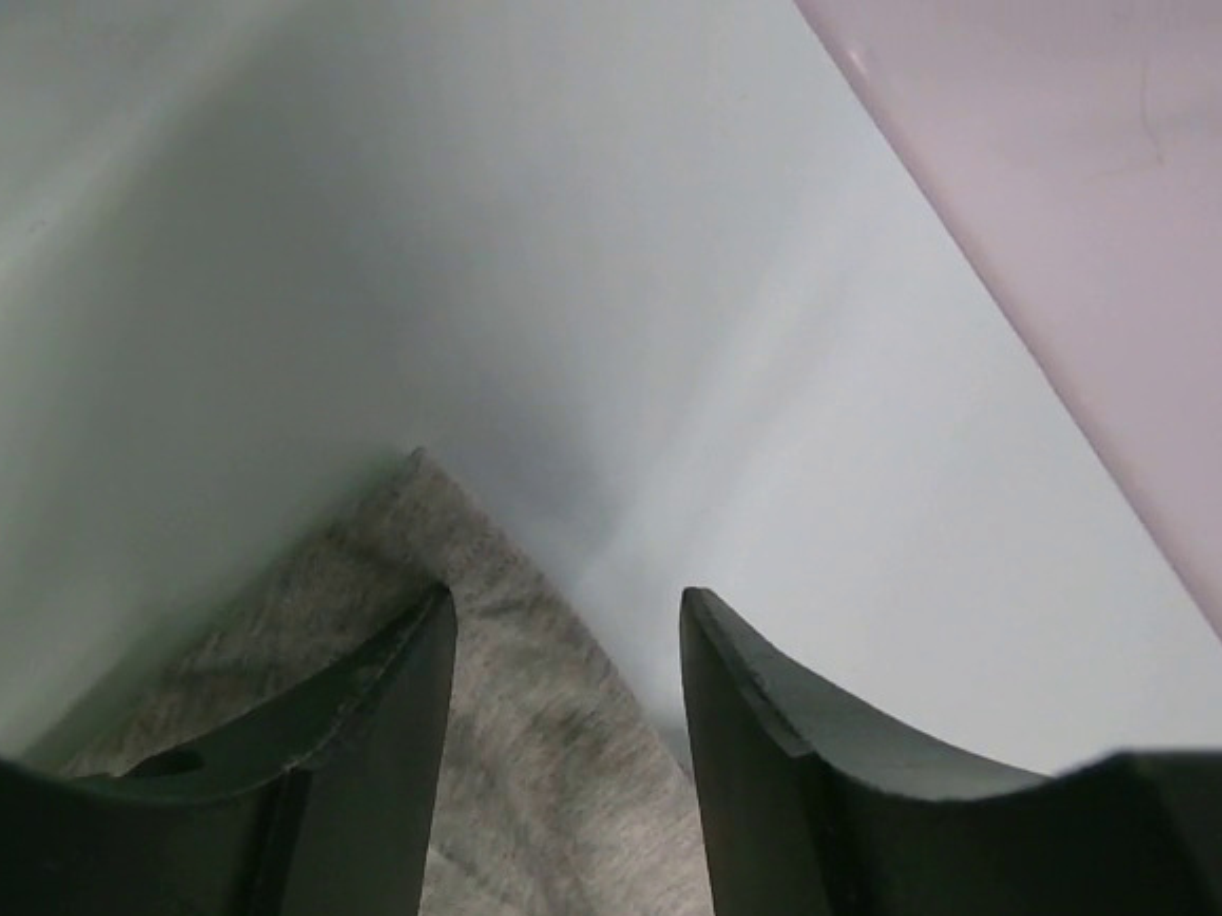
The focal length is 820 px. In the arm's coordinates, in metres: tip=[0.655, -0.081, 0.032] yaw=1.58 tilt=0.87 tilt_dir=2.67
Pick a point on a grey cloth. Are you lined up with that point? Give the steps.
Grey cloth: pixel (568, 895)
Where the gripper would land if lowered vertically: (563, 607)
Offset right in the image: about 0.000 m
Offset up in the image: about -0.058 m
Image right, in the arm's axes = (cos(yaw), sin(yaw)) = (cos(1.58), sin(1.58)) = (-0.009, 1.000)
Image up, in the arm's axes = (-sin(yaw), cos(yaw)) = (-1.000, -0.009)
Move = offset right * image right + offset up * image up = 0.000 * (-0.009, 1.000) + (-0.058) * (-1.000, -0.009) = (0.058, 0.001) m
New position = tip + move = (0.655, -0.081) + (0.058, 0.001) = (0.713, -0.080) m
Distance to move = sqrt(0.058^2 + 0.001^2) = 0.058 m
Lined up (within 0.02 m)? 0.058 >= 0.02, so no
